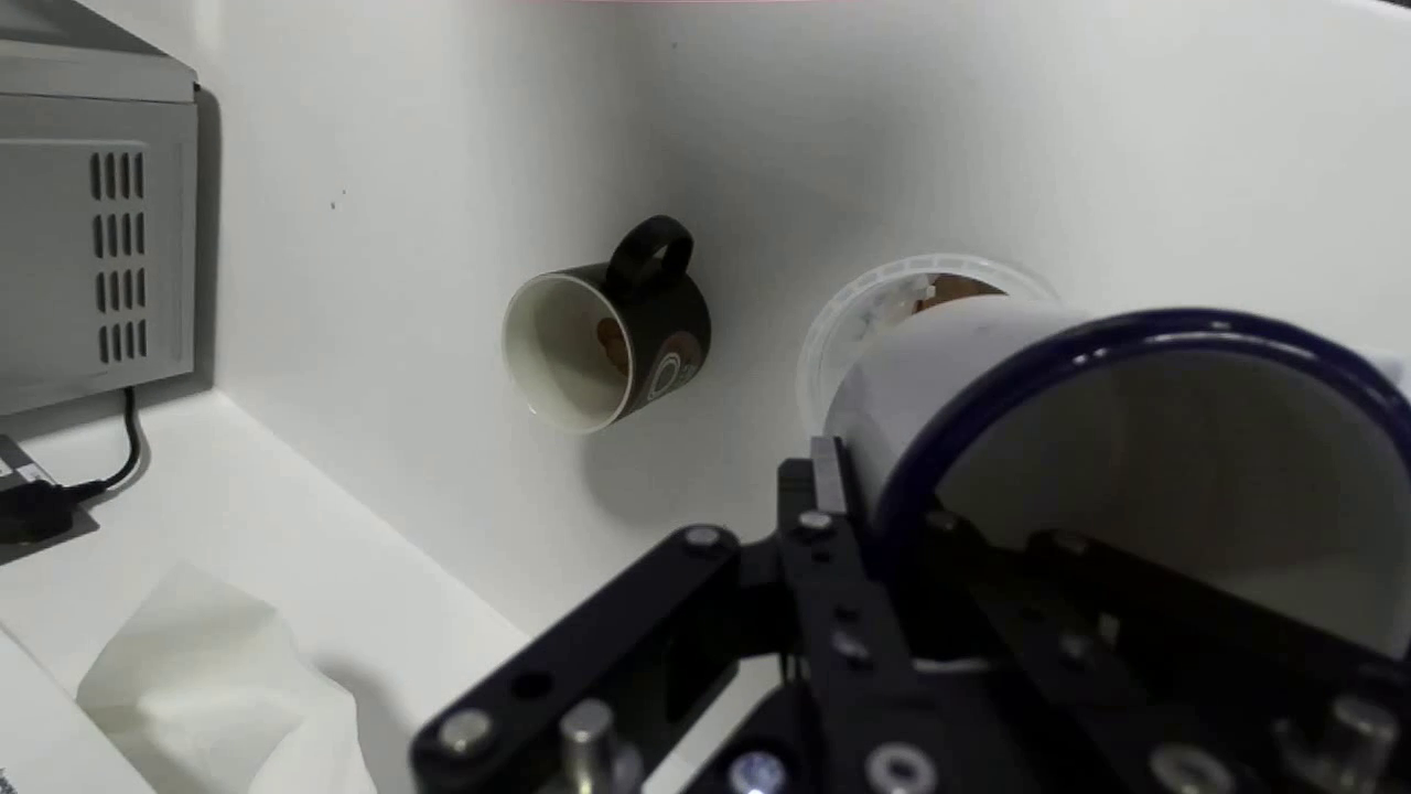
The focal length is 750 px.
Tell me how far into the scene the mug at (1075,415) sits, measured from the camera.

I'd estimate 7.7 inches.

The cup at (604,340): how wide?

Approximately 3.2 inches.

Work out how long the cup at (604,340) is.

I make the cup at (604,340) about 4.8 inches.

